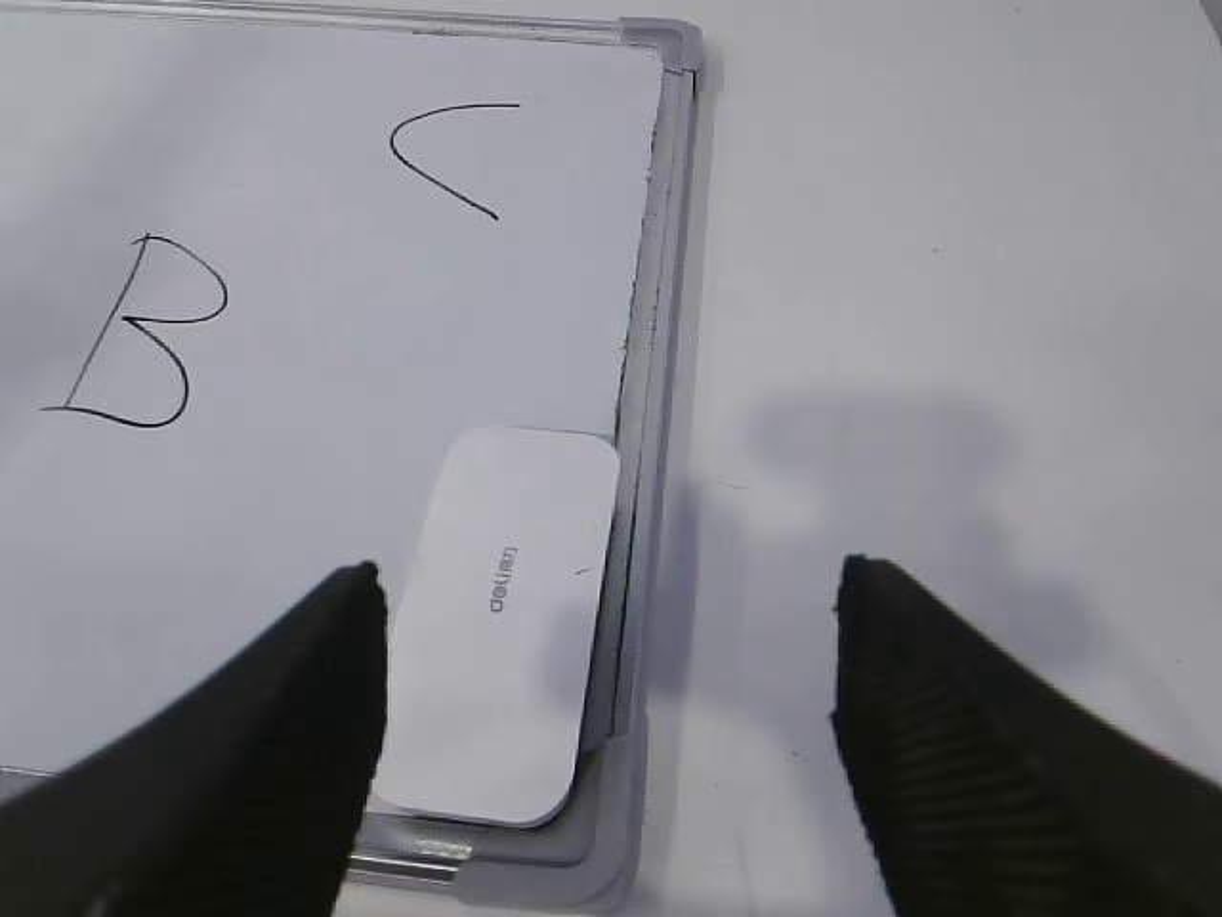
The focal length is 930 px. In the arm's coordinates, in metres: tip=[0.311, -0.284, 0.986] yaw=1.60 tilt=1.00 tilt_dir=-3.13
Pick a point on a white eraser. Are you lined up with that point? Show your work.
White eraser: at (501, 616)
Spot straight below the gripper: (578, 846)
Error right in the picture ≈ -0.024 m
Error up in the picture ≈ 0.061 m
Picture right, in the arm's axes = (cos(yaw), sin(yaw)) = (cos(1.60), sin(1.60)) = (-0.029, 1.000)
Picture up, in the arm's axes = (-sin(yaw), cos(yaw)) = (-1.000, -0.029)
Move = error right * picture right + error up * picture up = -0.024 * (-0.029, 1.000) + 0.061 * (-1.000, -0.029) = (-0.060, -0.026) m
Goal = tip + move = (0.311, -0.284) + (-0.060, -0.026) = (0.251, -0.310) m
Distance to move = sqrt((-0.060)^2 + (-0.026)^2) = 0.065 m
Lined up (within 0.02 m)? 0.065 >= 0.02, so no
